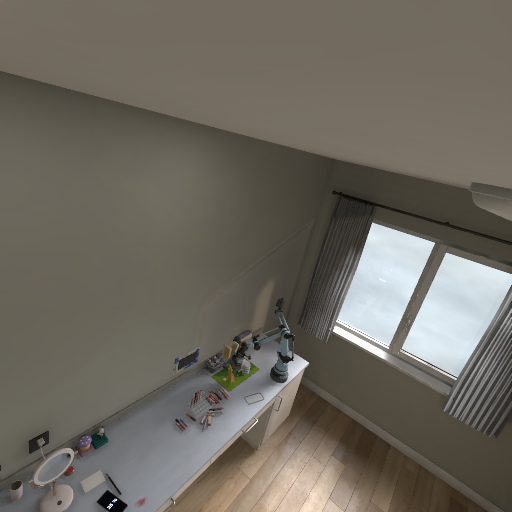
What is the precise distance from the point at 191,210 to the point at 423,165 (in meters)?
1.307

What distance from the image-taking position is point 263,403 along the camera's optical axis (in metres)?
2.300

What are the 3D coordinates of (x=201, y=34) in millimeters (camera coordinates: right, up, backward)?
(-25, 101, -138)

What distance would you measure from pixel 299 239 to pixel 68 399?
2.279m

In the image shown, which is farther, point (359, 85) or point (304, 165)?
point (304, 165)

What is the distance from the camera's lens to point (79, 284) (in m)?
1.391

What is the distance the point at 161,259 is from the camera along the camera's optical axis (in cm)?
172.6

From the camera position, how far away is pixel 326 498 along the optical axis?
2.492m

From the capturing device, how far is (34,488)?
1494 millimetres

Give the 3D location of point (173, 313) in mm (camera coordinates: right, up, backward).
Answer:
(-544, -379, -1983)

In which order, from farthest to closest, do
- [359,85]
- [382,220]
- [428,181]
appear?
[382,220] > [428,181] > [359,85]

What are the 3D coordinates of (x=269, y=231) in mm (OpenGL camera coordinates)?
(115, 209, -2559)

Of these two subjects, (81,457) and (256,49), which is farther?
(81,457)

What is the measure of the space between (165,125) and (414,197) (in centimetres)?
221.6

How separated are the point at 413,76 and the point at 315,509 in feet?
10.218

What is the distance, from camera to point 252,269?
8.444 ft

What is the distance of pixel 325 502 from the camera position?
96.89 inches

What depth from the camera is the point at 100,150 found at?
4.079 feet

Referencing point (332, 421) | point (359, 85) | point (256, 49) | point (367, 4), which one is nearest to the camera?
point (367, 4)

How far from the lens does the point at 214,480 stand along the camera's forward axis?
243.3cm

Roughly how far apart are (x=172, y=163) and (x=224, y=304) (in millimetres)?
1255

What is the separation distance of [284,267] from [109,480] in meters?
2.107

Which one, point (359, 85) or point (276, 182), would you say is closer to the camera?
point (359, 85)
